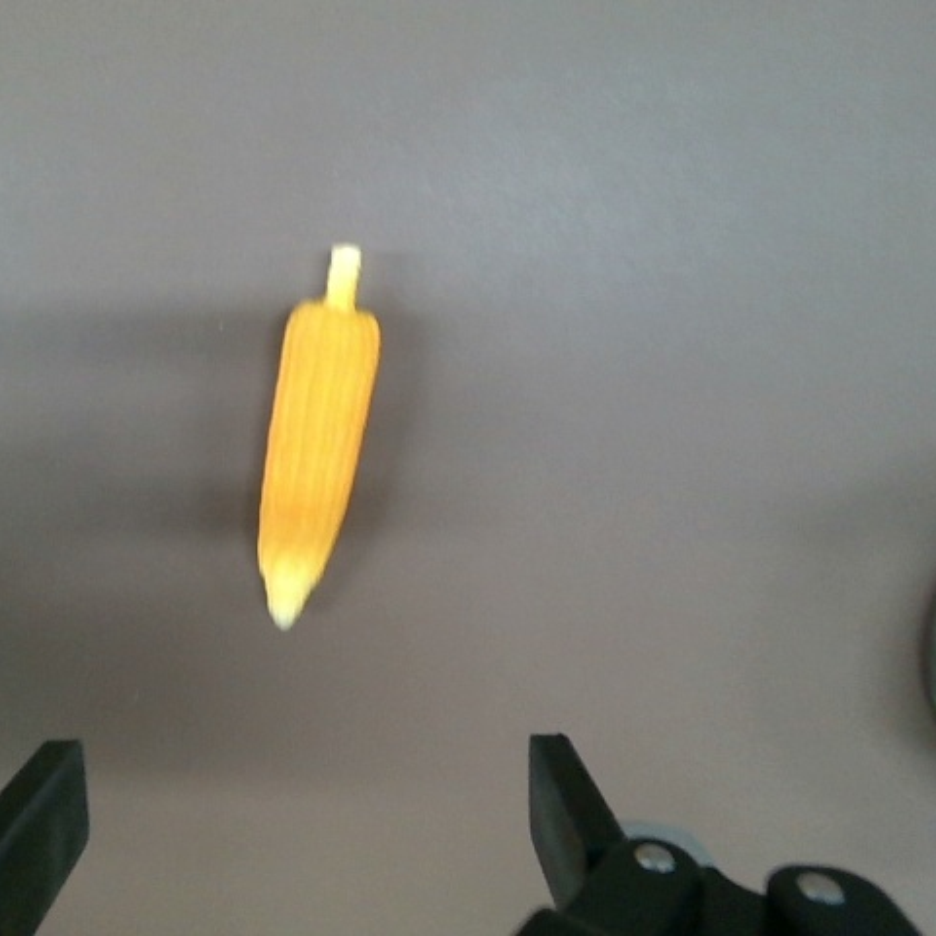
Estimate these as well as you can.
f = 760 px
[request] Along the viewing direction, how far away is the corn near (330, 350)? A rough figure will do. Write numbers in words.
[reply] thirty-seven centimetres
[request] Does the hand's line of travel pass the corn near (330, 350) at a distance of 5 centimetres or less? True or false?
[reply] false
